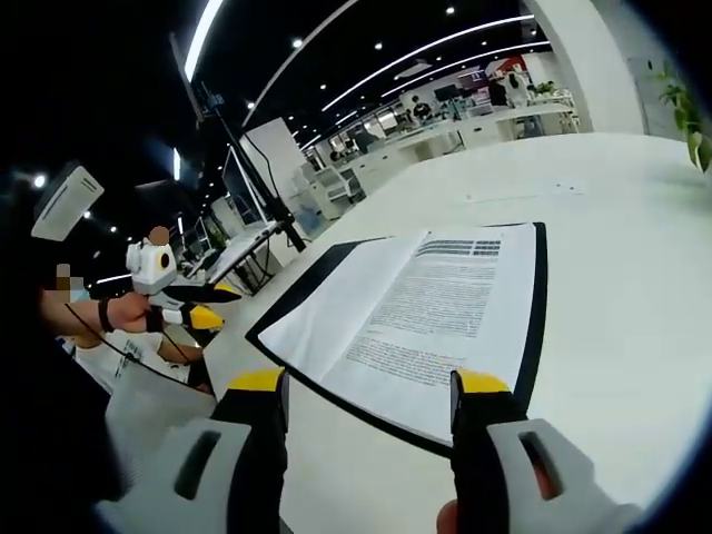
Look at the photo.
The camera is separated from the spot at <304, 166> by 363 centimeters.
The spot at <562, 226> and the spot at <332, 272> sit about 42 centimeters from each other.
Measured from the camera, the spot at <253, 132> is 368 centimeters away.
